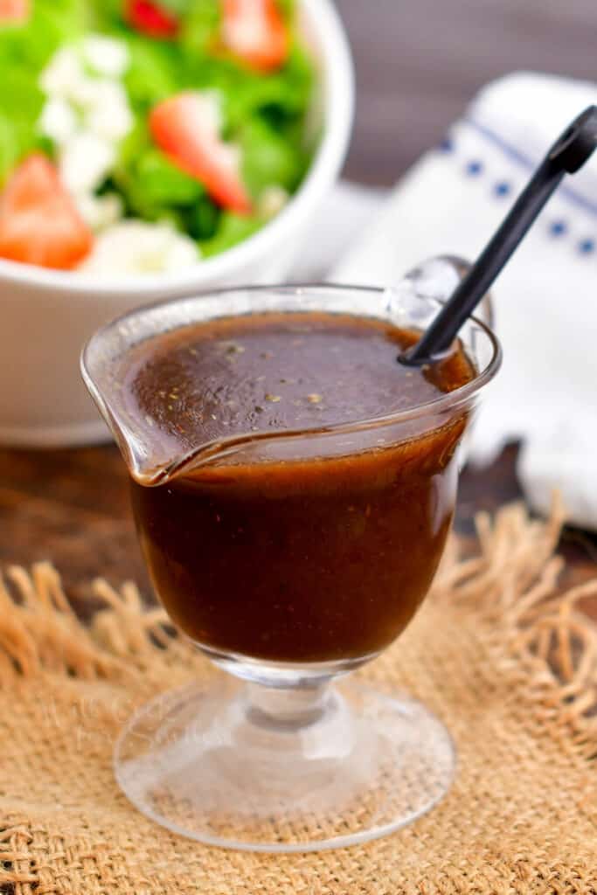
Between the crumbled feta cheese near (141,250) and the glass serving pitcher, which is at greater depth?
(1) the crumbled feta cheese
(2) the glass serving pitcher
(1)
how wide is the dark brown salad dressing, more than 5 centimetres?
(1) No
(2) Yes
(2)
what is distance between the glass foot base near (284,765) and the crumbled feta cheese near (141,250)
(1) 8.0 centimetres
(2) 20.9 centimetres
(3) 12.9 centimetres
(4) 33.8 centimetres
(2)
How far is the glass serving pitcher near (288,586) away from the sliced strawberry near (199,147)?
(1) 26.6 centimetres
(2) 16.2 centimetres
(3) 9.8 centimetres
(1)
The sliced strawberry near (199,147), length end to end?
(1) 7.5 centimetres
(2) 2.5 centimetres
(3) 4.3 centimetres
(3)
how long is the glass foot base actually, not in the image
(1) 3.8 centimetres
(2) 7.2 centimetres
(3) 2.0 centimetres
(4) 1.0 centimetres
(2)
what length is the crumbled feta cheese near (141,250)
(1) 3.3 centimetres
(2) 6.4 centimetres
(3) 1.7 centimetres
(1)
